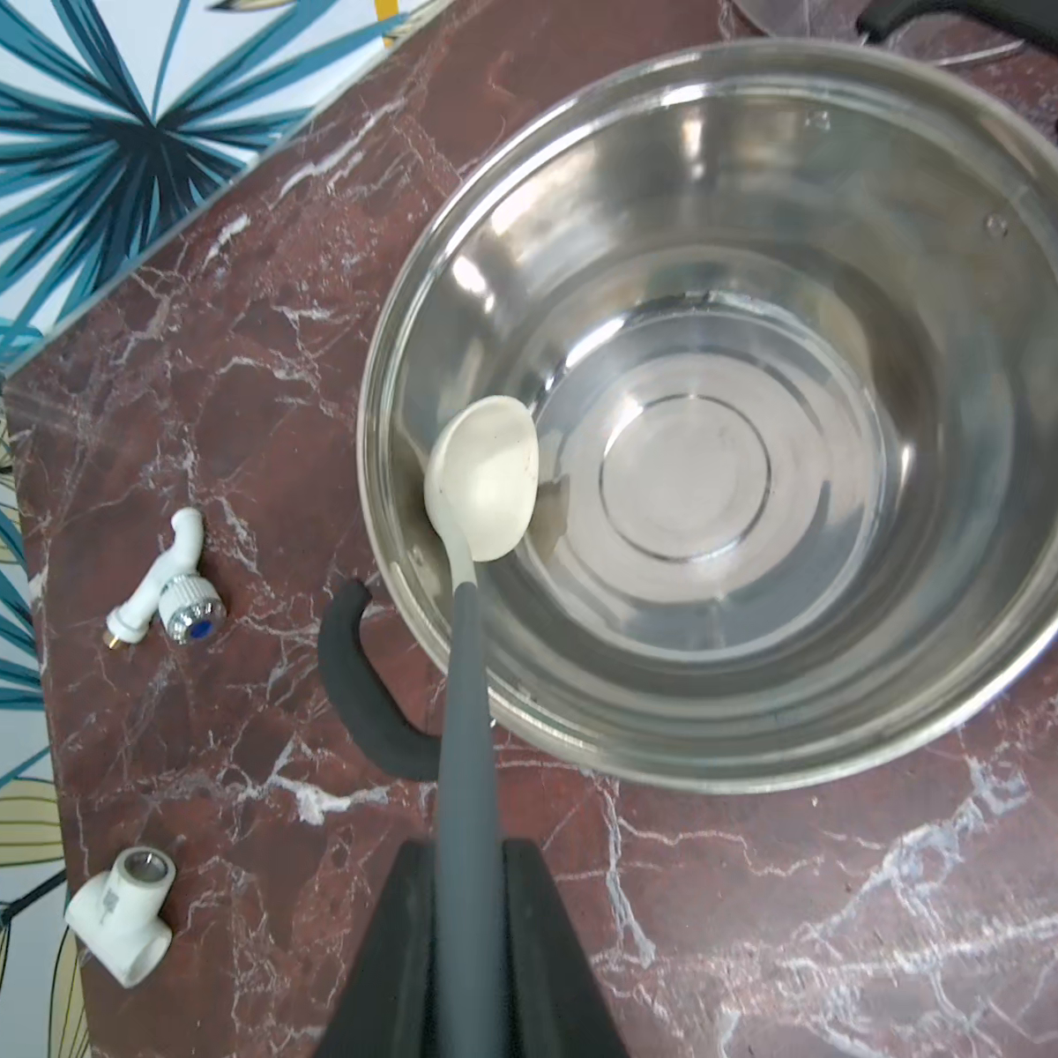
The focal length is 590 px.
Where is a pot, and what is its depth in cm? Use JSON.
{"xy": [786, 277], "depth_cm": 28.9}
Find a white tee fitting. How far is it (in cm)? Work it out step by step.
Location: (116, 923)
Endpoints: (100, 873), (168, 946)
Span in pixels = √((168 − 100)² + (946 − 873)²) = 100 px
True span ≈ 6.3 cm
Distance = focal length × true span ÷ span in pixels = 590 × 6.3 ÷ 100 = 37.2 cm
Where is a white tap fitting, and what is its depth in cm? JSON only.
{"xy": [175, 589], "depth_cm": 40.0}
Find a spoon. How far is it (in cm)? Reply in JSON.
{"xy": [480, 472], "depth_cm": 29.6}
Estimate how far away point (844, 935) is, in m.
0.264
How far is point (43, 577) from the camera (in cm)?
50.4
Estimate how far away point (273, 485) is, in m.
0.427
